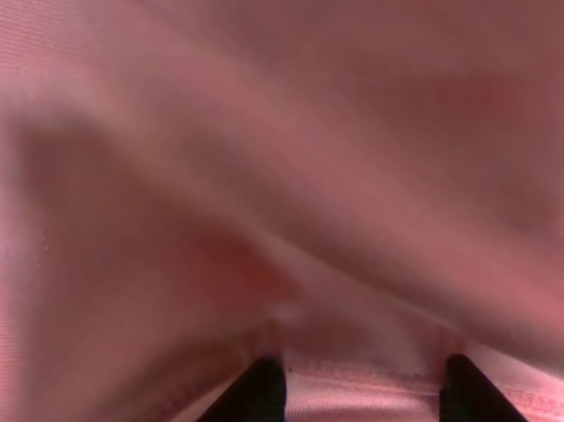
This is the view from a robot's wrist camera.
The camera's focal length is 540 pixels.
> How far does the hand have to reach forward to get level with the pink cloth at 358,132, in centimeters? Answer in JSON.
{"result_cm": 1.4}
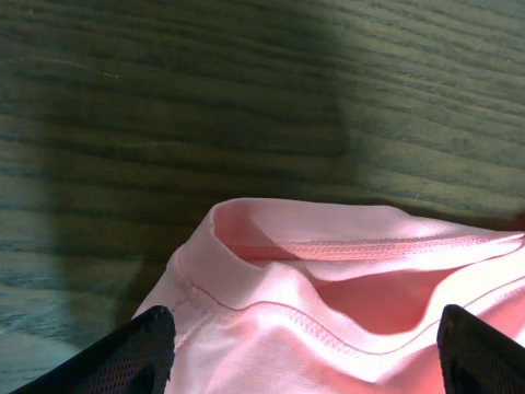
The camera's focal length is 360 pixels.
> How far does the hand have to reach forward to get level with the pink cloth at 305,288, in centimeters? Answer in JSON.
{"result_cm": 2.7}
